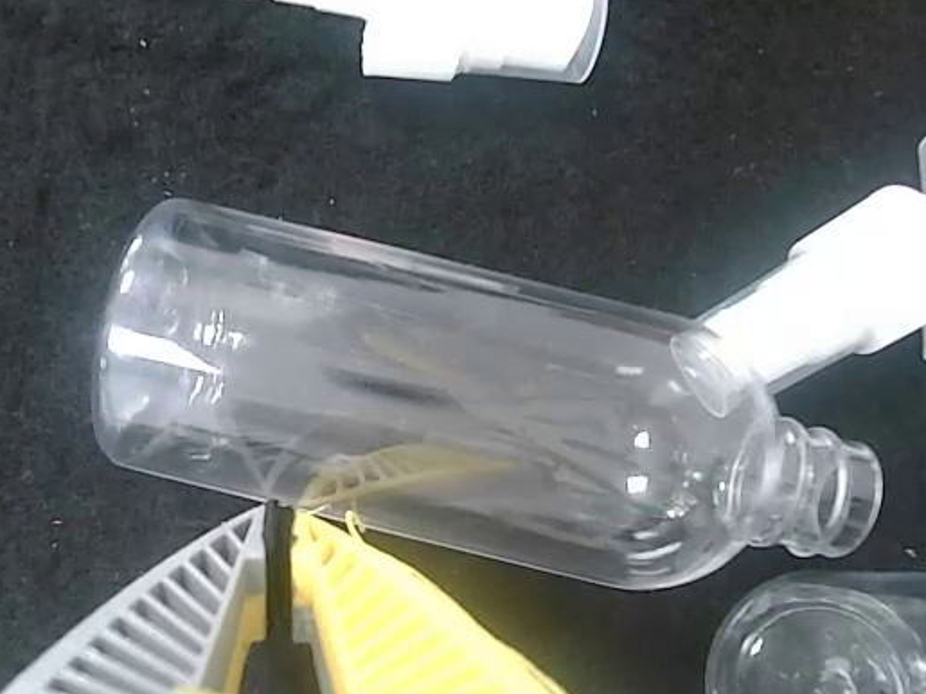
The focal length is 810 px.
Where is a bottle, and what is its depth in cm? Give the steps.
Pixel: (516, 419)
Opposite edges: (105, 319), (877, 509)
Span in pixels = sqrt((877 - 105)**2 + (509 - 319)**2) = 795 px
Real span ~ 11.9 cm
Depth = focal length * real span / span in pixels = 810 * 11.9 / 795 = 12.1 cm
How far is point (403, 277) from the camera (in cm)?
12.3
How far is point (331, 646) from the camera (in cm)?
10.4
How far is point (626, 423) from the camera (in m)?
0.119
